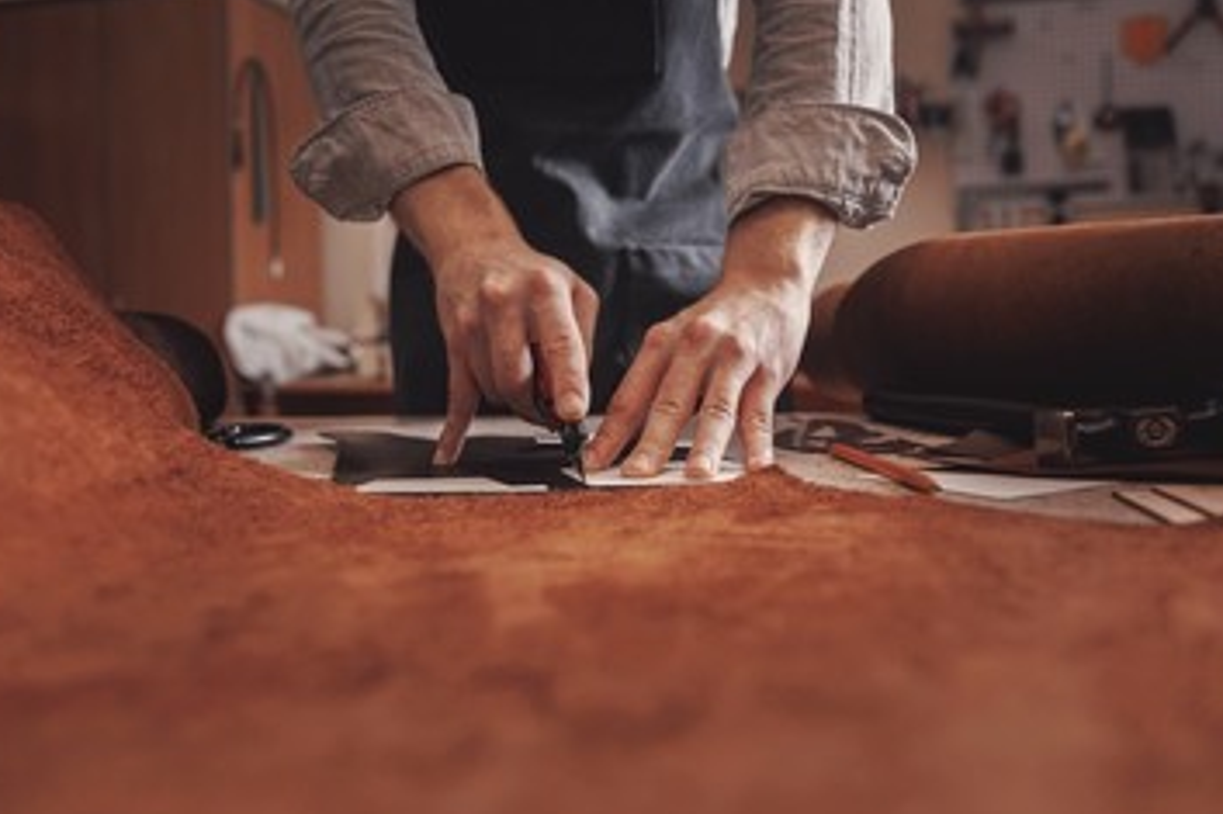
### What is the maximum extent of the shirt cuff seen at (386, 150)?
I make the shirt cuff seen at (386, 150) about 0.5 feet.

### Which is the far one, the pencil or the shirt cuff seen at (386, 150)?
My answer is the shirt cuff.

